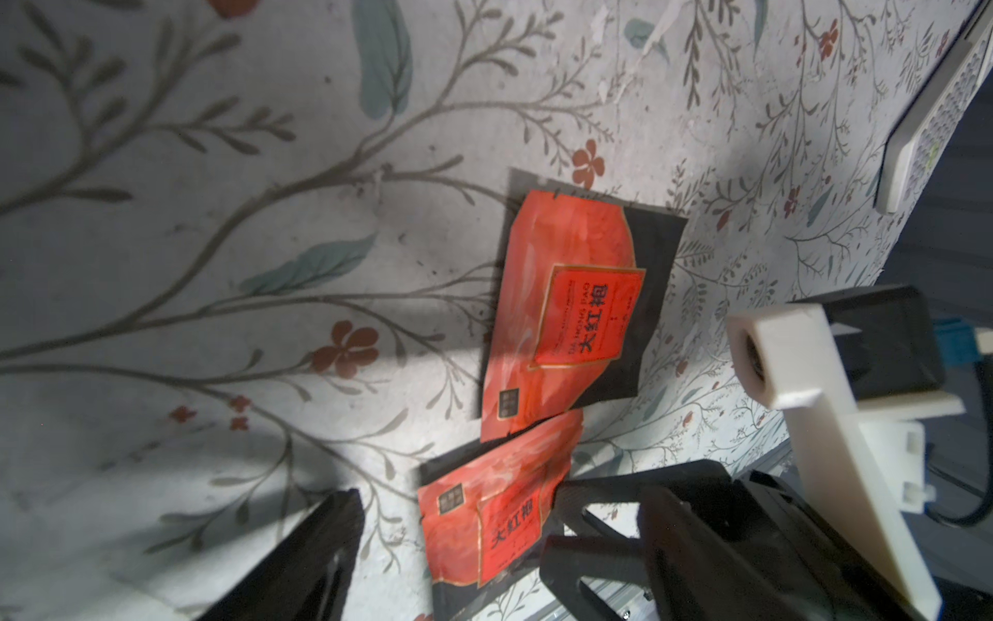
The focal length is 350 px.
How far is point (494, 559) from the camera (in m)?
0.155
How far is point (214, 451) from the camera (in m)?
0.079
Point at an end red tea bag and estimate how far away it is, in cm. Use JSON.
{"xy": [591, 253], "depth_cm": 11.9}
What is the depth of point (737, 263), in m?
0.197
